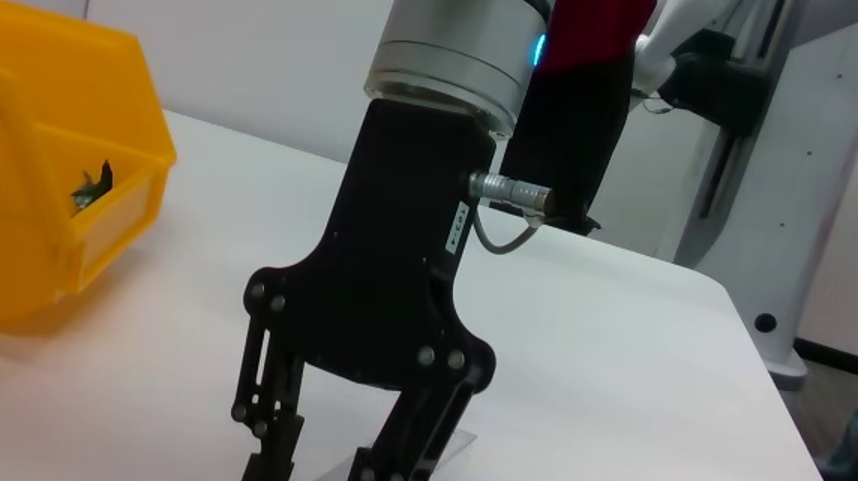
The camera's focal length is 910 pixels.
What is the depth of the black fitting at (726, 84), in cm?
190.7
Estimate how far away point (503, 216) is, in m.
0.761
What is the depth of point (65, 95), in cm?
48.9
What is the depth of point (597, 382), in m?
0.506
